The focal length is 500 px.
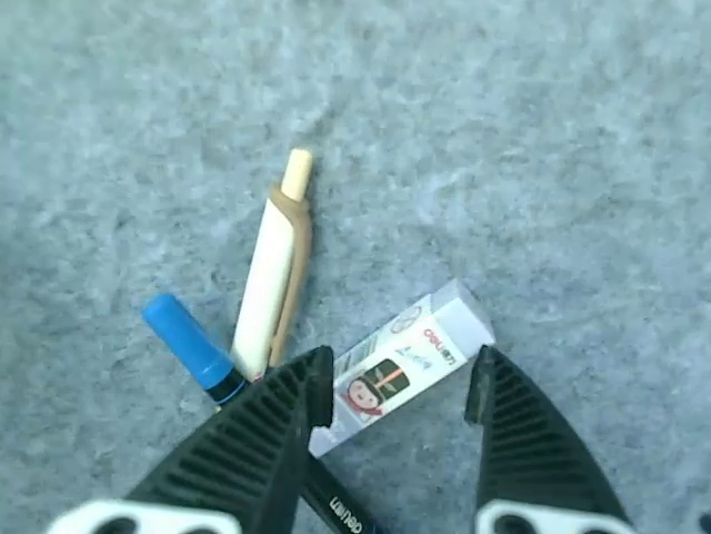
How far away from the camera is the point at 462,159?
0.124 metres

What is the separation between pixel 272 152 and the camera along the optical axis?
127mm

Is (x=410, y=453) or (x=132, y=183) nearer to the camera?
(x=132, y=183)

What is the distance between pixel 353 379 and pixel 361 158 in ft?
0.187

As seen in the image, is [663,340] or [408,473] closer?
[663,340]

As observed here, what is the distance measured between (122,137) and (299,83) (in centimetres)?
4.8

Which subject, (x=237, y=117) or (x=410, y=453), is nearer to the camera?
(x=237, y=117)

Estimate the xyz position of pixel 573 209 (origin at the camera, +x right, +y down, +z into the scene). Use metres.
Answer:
(0.052, -0.015, 0.126)

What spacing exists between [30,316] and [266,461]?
102 mm

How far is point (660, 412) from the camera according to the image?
14.3 cm

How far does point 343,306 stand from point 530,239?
53mm

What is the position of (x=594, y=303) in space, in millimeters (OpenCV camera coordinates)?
(60, 9, 134)

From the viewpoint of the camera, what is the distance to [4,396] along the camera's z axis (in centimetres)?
15.8

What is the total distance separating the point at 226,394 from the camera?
0.129 meters

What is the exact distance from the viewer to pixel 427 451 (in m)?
0.154

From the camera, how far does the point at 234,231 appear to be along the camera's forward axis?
5.29 inches

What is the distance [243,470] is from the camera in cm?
8.6

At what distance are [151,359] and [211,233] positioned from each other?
45 mm

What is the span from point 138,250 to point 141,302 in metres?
0.015

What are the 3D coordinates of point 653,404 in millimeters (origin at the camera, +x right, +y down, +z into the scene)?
(81, 39, 143)

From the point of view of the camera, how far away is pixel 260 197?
0.131m
